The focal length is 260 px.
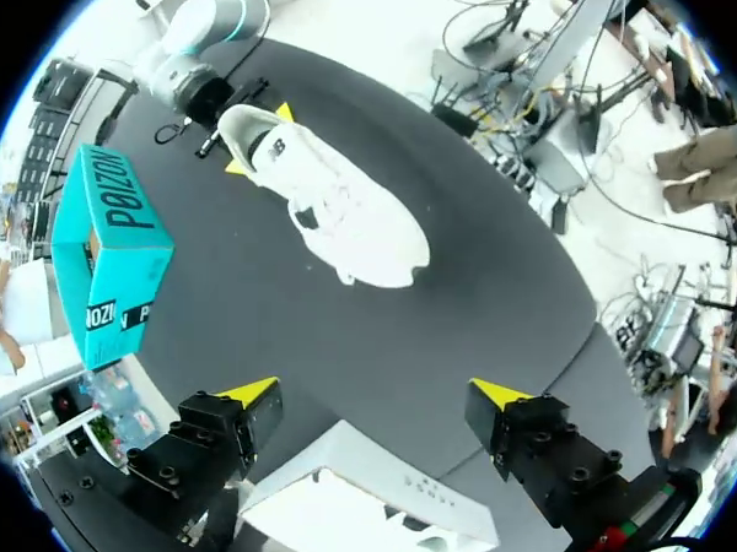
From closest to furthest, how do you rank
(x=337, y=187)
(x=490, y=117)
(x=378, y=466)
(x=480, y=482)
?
1. (x=337, y=187)
2. (x=378, y=466)
3. (x=480, y=482)
4. (x=490, y=117)

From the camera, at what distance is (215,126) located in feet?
0.92

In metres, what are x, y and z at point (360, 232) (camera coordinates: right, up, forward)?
(-0.008, 0.042, 0.245)

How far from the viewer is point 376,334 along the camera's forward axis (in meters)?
0.32

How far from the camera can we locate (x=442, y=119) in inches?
35.08

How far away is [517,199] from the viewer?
293 mm

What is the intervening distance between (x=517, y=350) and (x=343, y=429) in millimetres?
265

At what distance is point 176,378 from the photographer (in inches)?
14.63

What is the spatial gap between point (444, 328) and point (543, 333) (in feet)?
0.49

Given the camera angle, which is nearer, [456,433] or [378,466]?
[378,466]

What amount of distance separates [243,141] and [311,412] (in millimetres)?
382

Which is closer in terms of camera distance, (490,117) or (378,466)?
(378,466)

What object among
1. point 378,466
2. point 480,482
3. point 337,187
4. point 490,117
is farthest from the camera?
point 490,117

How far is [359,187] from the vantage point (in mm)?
241

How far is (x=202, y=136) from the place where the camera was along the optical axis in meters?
0.34

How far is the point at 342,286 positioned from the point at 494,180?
0.797 ft

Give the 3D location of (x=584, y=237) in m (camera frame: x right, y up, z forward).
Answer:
(1.064, 0.210, 0.950)

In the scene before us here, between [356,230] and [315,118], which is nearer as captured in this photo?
[356,230]

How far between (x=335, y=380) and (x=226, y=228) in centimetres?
27.1

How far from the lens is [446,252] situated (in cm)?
30.8

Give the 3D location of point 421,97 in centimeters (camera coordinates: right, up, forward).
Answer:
(22.3, 78.1, 91.7)

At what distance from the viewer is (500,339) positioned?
30.4 centimetres

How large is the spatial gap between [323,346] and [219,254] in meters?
0.21
